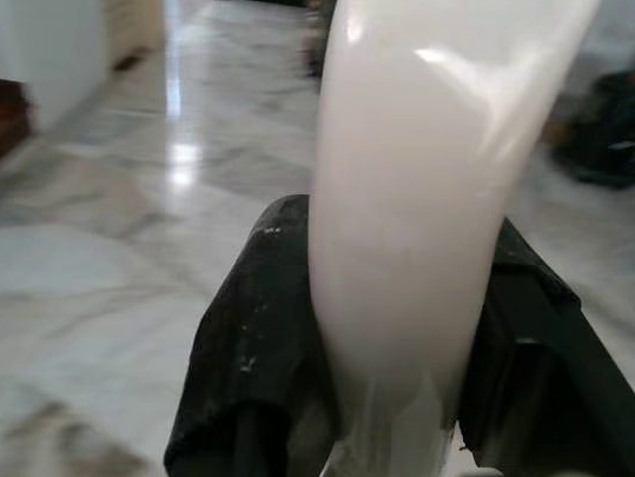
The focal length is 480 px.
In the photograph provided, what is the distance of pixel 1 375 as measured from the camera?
87.5cm

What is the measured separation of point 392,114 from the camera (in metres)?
0.086

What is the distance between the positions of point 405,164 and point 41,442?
936 mm

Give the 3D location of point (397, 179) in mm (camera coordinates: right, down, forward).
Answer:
(15, -11, 87)

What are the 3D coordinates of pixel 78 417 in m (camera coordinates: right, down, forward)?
(-0.416, 0.311, 0.840)

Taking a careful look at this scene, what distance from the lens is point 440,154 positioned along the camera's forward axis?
0.282ft

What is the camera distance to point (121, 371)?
0.911 meters

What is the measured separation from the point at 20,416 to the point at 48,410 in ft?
0.142

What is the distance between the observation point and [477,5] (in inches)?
3.01

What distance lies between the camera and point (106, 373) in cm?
90.3

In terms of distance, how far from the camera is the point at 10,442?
2.641 ft

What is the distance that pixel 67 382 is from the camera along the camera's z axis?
34.74 inches

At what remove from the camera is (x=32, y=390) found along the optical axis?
862mm

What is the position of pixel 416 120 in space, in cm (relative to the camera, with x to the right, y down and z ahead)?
(1.8, -2.1, 8.5)
